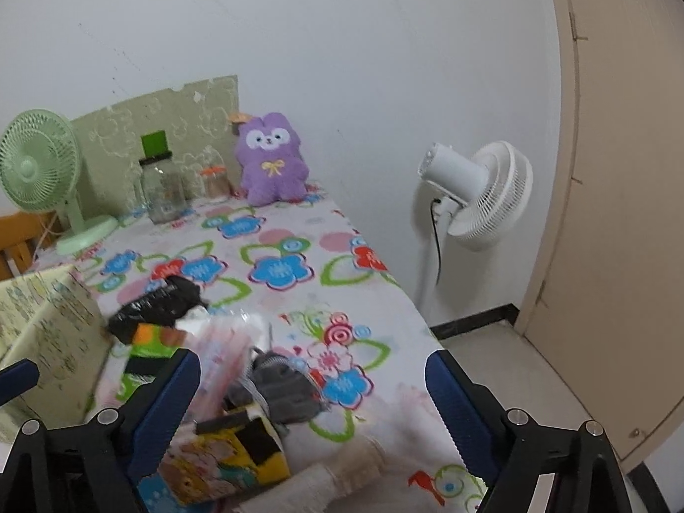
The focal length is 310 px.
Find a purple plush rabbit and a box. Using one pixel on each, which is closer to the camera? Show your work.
Purple plush rabbit: pixel (266, 149), depth ≈ 58.0 cm
Box: pixel (71, 322), depth ≈ 20.8 cm
Depths: 20.8 < 58.0
Closer to the camera: box
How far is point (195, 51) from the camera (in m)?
0.530
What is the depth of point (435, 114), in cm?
71.3
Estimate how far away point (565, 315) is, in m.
0.873
